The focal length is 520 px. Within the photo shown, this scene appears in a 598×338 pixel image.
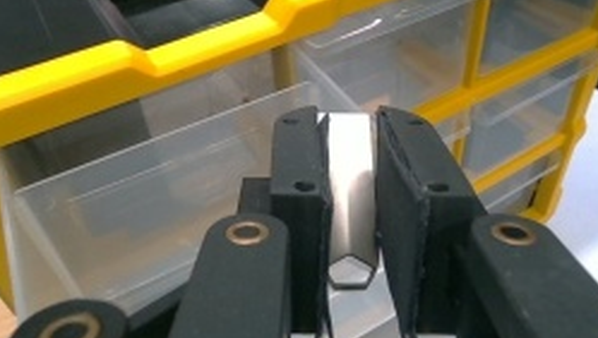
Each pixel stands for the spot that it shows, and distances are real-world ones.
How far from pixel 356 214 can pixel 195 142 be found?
0.353 ft

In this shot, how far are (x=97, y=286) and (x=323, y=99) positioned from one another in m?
0.11

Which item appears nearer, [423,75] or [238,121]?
[238,121]

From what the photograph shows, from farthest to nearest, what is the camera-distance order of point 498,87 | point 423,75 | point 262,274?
point 498,87 > point 423,75 > point 262,274

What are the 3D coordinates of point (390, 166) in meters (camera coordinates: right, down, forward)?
(0.016, -0.001, 0.092)

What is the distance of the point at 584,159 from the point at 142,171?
52.0 centimetres

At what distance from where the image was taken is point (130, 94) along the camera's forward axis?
7.26 inches

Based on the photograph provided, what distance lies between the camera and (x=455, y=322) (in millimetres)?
82

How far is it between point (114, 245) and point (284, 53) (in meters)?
0.10

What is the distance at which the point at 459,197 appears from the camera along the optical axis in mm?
77

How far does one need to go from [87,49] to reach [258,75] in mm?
74

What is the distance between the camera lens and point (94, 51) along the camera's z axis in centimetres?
18.0

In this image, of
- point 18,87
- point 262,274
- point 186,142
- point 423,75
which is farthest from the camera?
point 423,75

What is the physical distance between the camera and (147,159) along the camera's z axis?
0.19 metres

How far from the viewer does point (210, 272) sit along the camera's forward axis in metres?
0.07

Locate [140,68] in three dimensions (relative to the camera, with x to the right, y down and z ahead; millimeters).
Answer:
(-56, -36, 181)

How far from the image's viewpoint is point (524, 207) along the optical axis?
0.48m

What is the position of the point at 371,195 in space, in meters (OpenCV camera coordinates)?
(0.014, 0.005, 0.102)

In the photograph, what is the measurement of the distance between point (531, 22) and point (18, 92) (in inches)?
11.46

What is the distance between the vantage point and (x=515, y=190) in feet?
1.36

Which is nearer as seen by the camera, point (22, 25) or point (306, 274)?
point (306, 274)

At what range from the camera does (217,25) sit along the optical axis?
0.671 feet

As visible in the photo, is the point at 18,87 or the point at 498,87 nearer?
the point at 18,87
